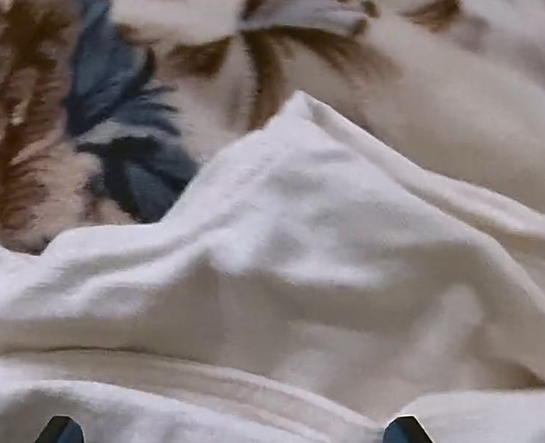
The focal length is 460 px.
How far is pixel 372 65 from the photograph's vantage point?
0.146 meters

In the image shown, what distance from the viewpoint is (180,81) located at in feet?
0.494

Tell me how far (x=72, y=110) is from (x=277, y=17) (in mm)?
79

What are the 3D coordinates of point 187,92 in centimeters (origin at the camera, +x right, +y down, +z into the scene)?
(-2.8, -4.4, 15.0)

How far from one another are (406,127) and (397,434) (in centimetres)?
9.5

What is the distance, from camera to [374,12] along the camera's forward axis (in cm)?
14.9

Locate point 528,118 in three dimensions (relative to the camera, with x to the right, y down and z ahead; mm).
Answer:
(90, -39, 141)

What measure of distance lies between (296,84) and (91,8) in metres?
0.087

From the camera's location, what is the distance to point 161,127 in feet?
0.488

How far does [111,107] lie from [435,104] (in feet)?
0.359

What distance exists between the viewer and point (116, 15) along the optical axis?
155 millimetres

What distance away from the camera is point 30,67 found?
6.05 inches

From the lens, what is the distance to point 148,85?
151mm

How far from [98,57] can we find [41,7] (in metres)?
0.043

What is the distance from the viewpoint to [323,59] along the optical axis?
0.148 m

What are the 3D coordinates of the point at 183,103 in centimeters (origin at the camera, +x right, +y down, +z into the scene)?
(-2.9, -4.1, 14.9)

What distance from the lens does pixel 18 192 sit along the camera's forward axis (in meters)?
0.149
